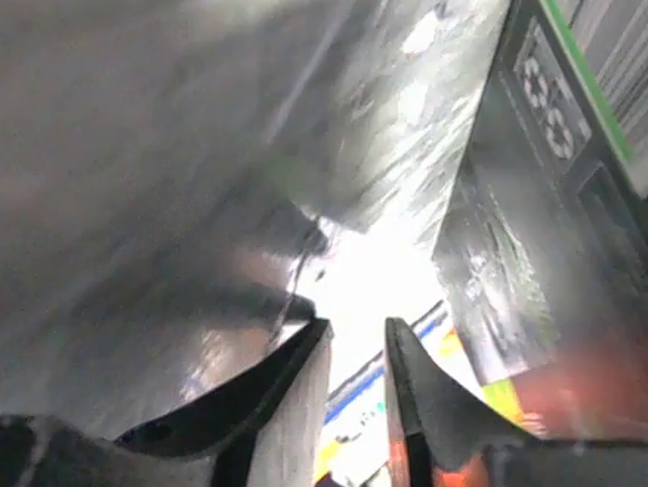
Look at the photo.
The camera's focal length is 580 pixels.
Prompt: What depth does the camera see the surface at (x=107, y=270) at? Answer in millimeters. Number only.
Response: 63

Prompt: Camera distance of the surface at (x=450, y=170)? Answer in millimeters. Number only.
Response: 150

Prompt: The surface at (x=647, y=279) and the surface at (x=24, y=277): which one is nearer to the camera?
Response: surface at (x=24, y=277)

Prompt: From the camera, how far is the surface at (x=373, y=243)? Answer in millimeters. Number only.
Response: 151

